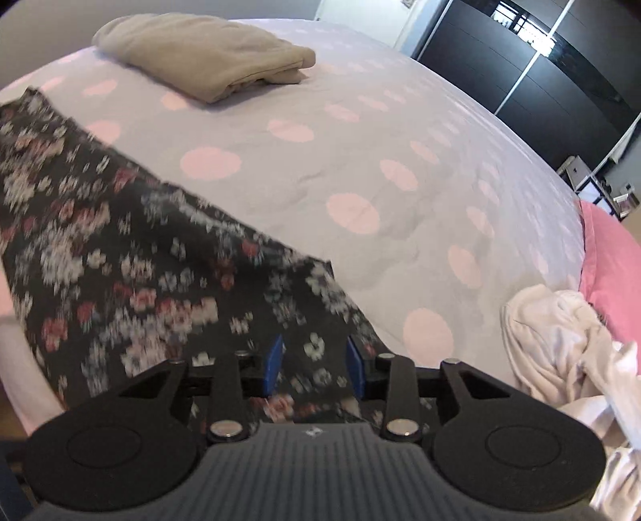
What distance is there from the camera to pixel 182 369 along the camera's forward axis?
3.16 inches

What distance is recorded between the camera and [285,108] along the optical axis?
1.508 ft

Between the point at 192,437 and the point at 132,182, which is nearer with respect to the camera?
the point at 192,437

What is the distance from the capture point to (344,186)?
39.0 centimetres

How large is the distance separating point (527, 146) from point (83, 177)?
1.600 metres

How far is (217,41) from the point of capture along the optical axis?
42.3 centimetres

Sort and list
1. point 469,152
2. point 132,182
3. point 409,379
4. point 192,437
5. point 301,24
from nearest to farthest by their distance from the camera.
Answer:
1. point 192,437
2. point 409,379
3. point 132,182
4. point 469,152
5. point 301,24

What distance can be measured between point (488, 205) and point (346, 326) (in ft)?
1.520

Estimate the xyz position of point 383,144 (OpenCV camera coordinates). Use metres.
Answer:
(0.125, -0.234, 0.496)

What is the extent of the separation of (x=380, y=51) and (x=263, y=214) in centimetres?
119.7

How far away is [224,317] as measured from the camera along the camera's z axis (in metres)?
0.230

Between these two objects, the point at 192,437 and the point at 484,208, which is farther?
the point at 484,208

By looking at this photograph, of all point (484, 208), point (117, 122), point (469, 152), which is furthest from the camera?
point (469, 152)

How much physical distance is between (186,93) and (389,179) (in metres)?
0.369

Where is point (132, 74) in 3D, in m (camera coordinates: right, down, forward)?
(-0.361, -0.390, 0.403)

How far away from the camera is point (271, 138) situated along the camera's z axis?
1.305 feet

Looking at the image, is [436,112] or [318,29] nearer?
[436,112]

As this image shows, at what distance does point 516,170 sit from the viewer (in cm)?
74.3

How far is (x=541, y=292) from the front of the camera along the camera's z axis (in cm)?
36.2

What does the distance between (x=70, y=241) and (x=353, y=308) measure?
0.274 metres

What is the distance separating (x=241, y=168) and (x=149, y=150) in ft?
0.426

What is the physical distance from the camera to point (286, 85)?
51.3 centimetres

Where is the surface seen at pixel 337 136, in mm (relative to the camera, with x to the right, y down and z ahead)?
(36, -225, 456)
